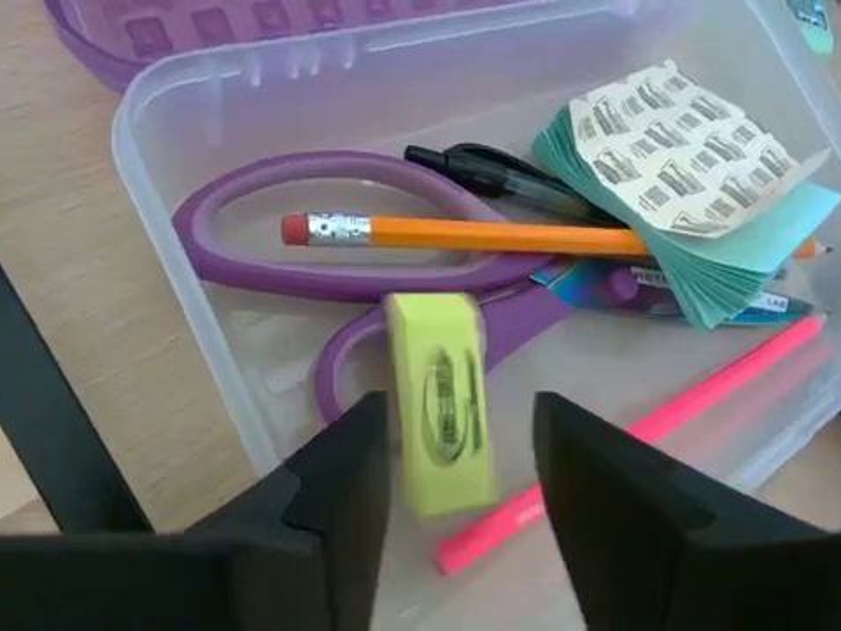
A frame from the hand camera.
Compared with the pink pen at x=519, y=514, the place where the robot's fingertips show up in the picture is higher.
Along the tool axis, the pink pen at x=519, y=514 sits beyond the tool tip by 1.4 cm.
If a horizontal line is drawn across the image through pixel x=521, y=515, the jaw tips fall above it.
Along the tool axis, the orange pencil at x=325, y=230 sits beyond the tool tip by 2.7 cm.
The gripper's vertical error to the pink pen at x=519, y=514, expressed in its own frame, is 3.4 cm down.
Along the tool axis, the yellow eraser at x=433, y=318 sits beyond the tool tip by 2.2 cm.
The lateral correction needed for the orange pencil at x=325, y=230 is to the left.
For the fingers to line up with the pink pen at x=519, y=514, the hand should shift 1.5 cm to the right.
